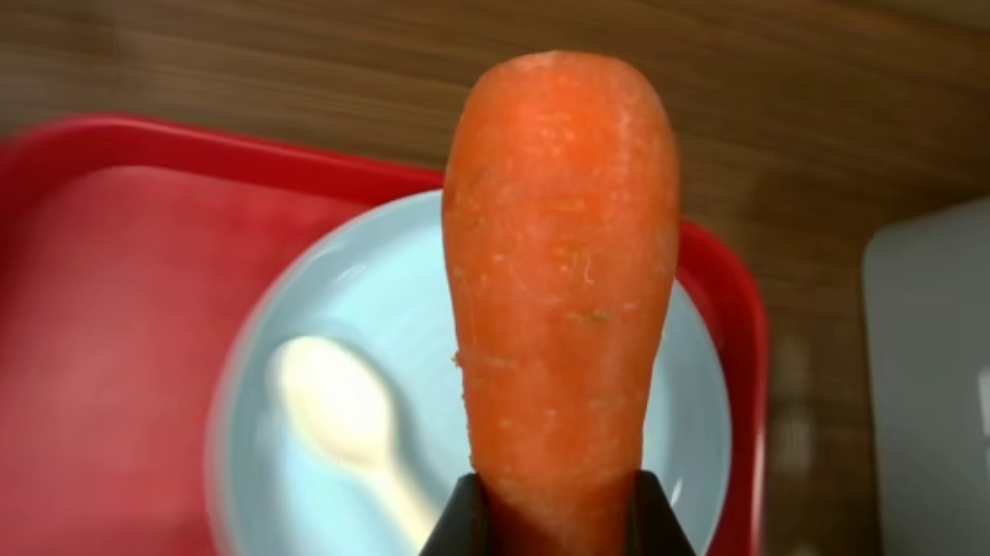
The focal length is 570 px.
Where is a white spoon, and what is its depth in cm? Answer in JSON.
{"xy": [343, 416], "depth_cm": 20.1}
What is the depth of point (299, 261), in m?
0.208
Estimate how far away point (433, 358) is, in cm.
22.3
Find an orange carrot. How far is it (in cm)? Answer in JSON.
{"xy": [563, 264], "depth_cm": 7.6}
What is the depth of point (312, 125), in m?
0.233
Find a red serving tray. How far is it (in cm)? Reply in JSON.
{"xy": [122, 301], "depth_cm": 20.5}
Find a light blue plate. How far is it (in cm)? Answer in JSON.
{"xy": [706, 398], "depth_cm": 23.4}
